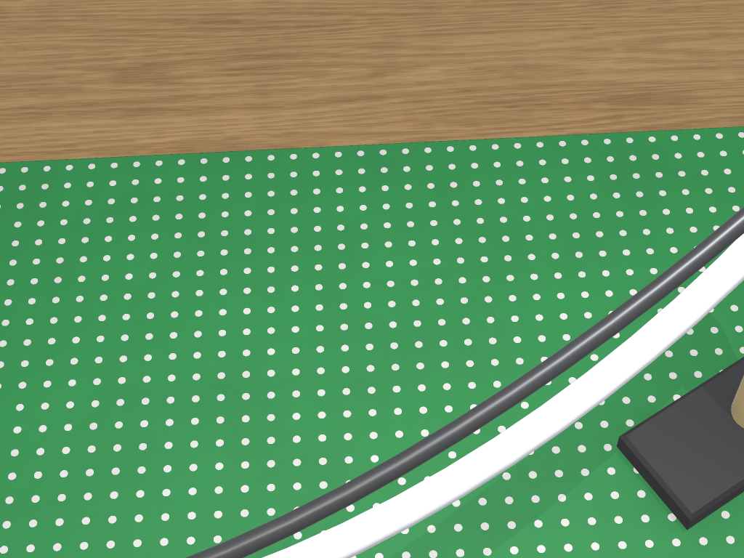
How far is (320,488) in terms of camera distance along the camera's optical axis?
2.227ft

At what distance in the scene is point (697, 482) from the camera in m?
0.659

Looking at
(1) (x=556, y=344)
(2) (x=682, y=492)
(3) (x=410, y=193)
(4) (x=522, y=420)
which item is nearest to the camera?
(4) (x=522, y=420)

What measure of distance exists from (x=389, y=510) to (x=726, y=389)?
0.852 ft

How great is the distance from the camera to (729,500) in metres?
0.666

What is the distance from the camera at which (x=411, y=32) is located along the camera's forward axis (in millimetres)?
1801

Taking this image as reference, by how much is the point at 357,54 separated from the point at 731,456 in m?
1.194

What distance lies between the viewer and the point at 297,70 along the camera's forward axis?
1770mm

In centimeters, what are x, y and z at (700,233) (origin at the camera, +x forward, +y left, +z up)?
(75.7, -18.2, 2.5)

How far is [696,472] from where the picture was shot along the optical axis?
662mm

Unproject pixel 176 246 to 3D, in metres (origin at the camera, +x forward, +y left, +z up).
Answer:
(0.761, 0.109, 0.018)

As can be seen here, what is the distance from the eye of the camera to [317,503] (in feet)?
1.481

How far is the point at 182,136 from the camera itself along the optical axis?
67.48 inches

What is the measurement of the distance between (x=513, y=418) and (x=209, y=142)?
3.527 ft

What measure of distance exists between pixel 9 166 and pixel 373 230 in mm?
217

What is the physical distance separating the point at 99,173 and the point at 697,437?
0.366 metres

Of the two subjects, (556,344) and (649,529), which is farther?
(556,344)

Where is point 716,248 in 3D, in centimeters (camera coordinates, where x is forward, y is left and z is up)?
(48.2, -12.1, 1.1)

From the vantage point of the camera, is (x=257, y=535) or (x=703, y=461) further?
(x=703, y=461)

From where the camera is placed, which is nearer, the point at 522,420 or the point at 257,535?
the point at 257,535

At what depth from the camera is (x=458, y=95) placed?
1.739 meters

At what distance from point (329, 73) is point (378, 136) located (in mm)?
123

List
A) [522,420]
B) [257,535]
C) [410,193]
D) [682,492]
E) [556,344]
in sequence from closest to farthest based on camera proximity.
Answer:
[257,535], [522,420], [682,492], [556,344], [410,193]
